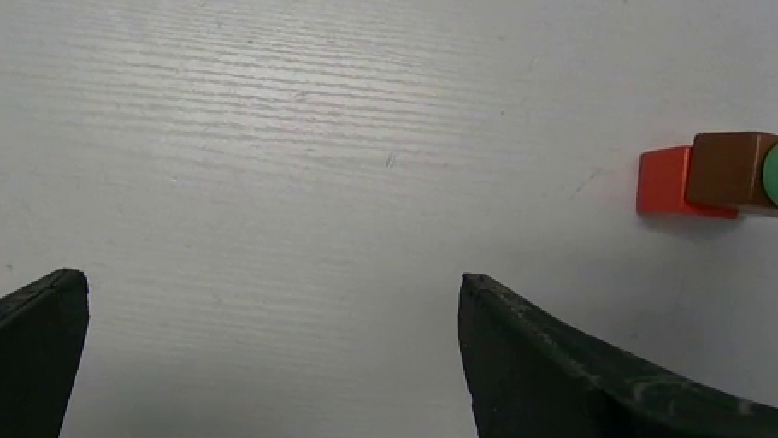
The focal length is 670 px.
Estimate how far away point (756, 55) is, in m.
0.326
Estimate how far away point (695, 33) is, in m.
0.322
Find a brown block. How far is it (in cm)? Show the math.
Position in the image: (725, 158)
Opposite edges: (750, 213), (762, 132)
Apparent size = √((762 − 750)² + (213 − 132)²) = 82 px
True size ≈ 3.3 cm
Depth = focal length × true size ÷ apparent size = 670 × 3.3 ÷ 82 = 27.0 cm
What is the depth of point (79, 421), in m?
0.287
